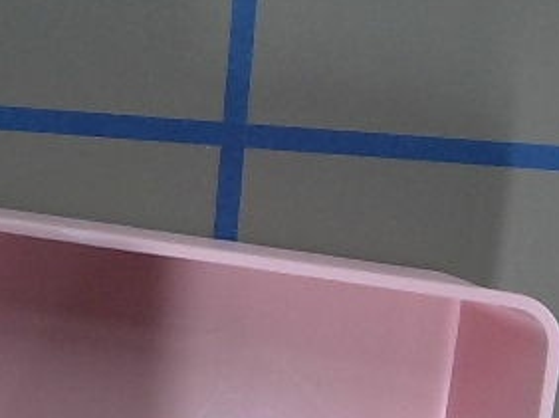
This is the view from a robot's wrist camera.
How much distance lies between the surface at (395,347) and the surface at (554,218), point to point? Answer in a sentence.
The surface at (395,347) and the surface at (554,218) sit about 84 mm from each other.
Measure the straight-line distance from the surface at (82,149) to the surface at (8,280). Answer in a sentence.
The surface at (82,149) and the surface at (8,280) sit about 64 mm from each other.
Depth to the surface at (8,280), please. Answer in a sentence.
The surface at (8,280) sits 387 mm from the camera.
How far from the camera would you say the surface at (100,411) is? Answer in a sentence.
Seen from the camera, the surface at (100,411) lies at a depth of 391 mm.
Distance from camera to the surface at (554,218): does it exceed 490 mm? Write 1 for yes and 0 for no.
0
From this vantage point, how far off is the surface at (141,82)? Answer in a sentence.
Relative to the camera, the surface at (141,82) sits at a depth of 382 mm.
